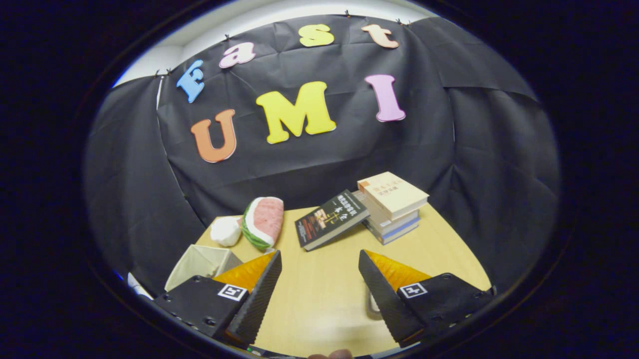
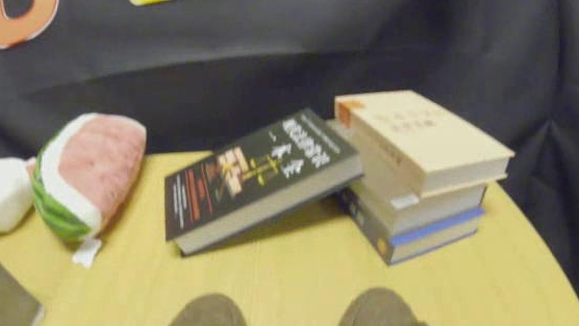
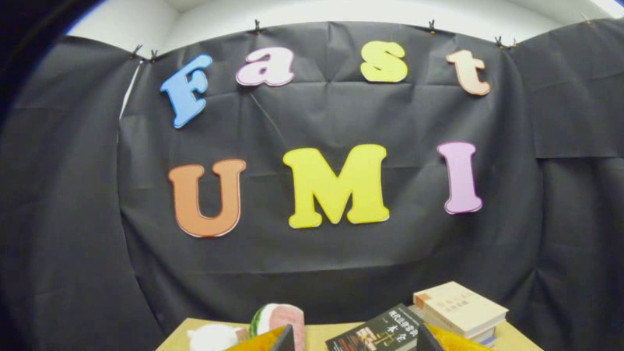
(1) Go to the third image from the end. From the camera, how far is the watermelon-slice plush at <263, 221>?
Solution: Close to 547mm.
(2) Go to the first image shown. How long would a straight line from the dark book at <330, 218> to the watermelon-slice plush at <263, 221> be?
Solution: They're about 247mm apart.
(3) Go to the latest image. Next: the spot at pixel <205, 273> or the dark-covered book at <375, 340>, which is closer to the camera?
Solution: The dark-covered book at <375, 340>, by the look of it.
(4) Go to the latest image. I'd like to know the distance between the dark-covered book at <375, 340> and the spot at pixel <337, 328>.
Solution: Best guess: 224mm.
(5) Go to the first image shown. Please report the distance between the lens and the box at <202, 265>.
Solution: Approximately 371mm.
